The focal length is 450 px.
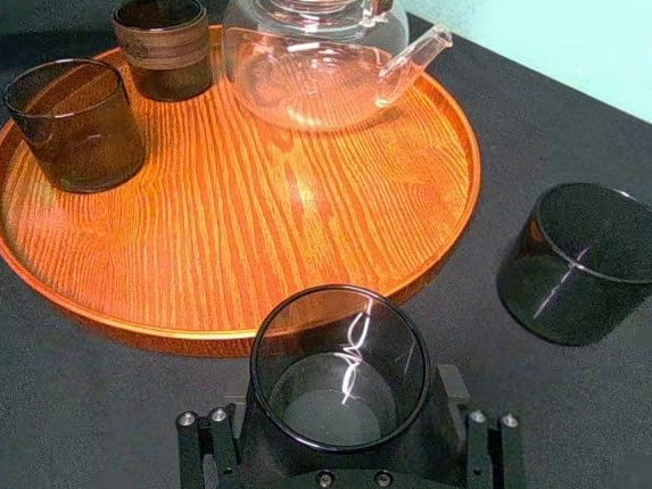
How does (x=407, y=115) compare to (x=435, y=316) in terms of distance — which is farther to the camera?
(x=407, y=115)

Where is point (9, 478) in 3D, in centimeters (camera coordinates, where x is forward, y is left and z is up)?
(18.6, 13.1, -9.7)

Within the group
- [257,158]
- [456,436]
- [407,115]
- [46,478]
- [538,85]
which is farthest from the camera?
[538,85]

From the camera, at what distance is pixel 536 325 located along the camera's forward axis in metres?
0.233

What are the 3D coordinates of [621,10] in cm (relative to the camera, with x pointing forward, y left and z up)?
(35.5, -23.8, 18.8)

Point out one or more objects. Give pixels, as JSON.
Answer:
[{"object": "glass", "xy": [338, 365]}]

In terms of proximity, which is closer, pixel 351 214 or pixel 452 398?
pixel 452 398

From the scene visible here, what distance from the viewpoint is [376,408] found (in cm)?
19.3

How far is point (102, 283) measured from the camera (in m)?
0.245

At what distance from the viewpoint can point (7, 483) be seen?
0.604 ft

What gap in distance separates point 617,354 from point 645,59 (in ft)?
0.875

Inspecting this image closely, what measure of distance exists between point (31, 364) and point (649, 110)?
0.480 m

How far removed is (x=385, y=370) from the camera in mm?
195

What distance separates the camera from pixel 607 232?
24.2 cm

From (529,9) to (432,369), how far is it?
1.190 ft

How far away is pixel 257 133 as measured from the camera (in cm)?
34.0

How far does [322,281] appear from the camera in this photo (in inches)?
9.93

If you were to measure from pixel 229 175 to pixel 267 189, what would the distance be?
1.21 inches
